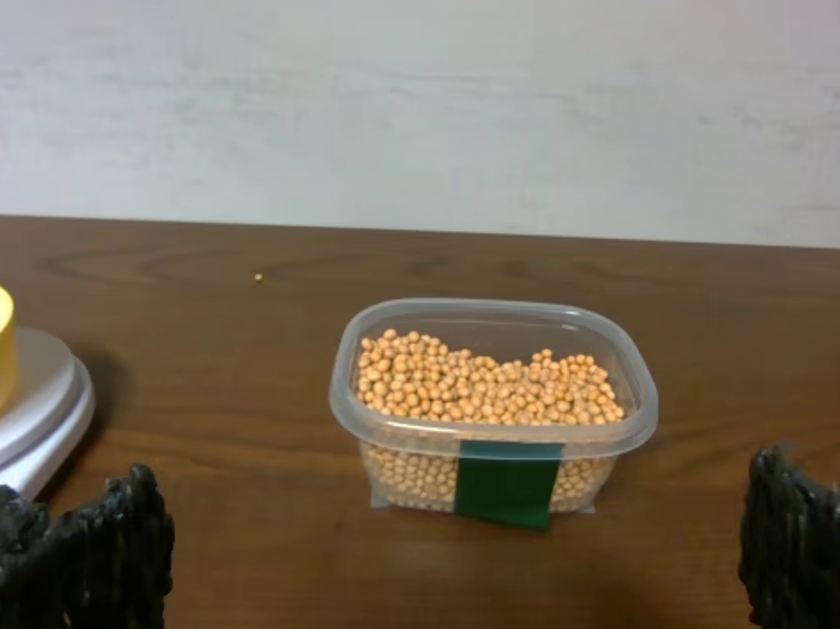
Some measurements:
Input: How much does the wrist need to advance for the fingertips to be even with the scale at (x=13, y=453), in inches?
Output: Only counting the approach direction, the scale at (x=13, y=453) is forward of the fingertip plane by 6.0 inches.
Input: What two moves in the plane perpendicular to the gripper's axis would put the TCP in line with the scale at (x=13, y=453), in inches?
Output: Aligning the claw with the scale at (x=13, y=453) in the end effector's frame takes 8.3 inches to the left and 4.1 inches down.
